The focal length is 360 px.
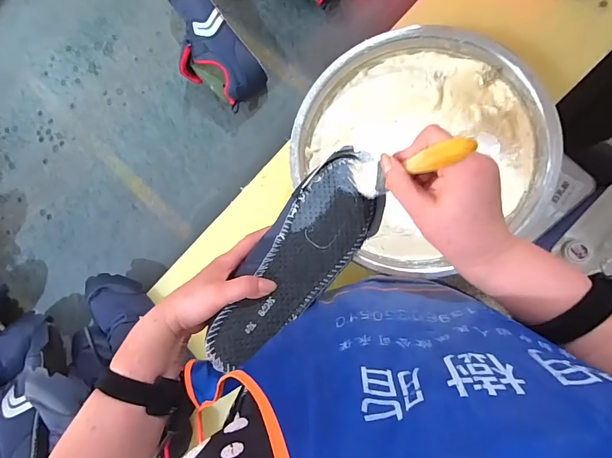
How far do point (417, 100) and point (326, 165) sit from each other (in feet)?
0.812

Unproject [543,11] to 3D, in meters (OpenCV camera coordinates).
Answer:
(0.369, -0.344, 0.625)

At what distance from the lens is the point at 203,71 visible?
64.0 cm

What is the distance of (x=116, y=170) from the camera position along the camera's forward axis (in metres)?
0.696

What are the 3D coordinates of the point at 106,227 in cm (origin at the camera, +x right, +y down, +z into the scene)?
(-40.7, -0.3, 69.9)

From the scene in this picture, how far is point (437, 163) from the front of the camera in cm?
30.8

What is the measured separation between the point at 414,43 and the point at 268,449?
54.3 centimetres

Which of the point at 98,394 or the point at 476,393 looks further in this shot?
the point at 98,394

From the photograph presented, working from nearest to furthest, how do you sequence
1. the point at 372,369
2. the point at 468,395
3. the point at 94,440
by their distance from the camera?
1. the point at 468,395
2. the point at 372,369
3. the point at 94,440

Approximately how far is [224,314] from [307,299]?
8.7cm

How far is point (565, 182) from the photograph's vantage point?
0.992 m

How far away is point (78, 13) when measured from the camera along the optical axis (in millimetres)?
731

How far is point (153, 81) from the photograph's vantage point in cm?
71.1

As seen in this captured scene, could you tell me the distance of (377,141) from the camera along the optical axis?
0.567 metres

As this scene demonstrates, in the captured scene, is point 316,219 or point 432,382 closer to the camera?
point 432,382

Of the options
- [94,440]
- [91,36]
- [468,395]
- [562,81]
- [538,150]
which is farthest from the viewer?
[91,36]

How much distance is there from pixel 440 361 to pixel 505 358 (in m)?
0.038

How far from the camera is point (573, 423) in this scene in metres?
0.178

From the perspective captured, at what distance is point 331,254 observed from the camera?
0.383 meters

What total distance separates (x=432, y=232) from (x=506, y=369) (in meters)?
0.127

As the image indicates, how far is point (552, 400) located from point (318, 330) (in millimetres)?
168

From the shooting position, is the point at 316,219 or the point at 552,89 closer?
the point at 316,219

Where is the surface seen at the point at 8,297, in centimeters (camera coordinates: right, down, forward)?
(-60.0, 13.9, 66.9)
